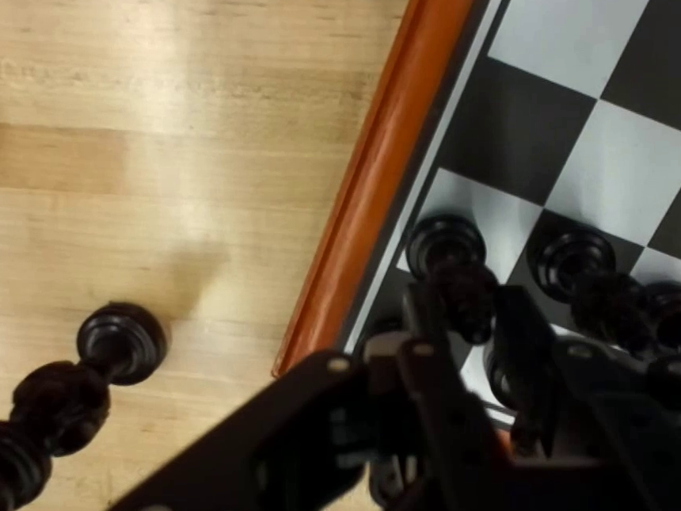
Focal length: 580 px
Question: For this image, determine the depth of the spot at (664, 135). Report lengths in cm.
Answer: That's 18.9 centimeters.

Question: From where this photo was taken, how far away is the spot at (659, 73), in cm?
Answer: That's 18.3 centimeters.

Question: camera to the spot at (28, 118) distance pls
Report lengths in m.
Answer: 0.231 meters or so.

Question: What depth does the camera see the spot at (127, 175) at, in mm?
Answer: It's 234 millimeters away.

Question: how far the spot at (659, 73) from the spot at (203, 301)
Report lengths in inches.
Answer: About 7.5 inches.

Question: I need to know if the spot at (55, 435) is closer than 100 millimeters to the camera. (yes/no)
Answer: no

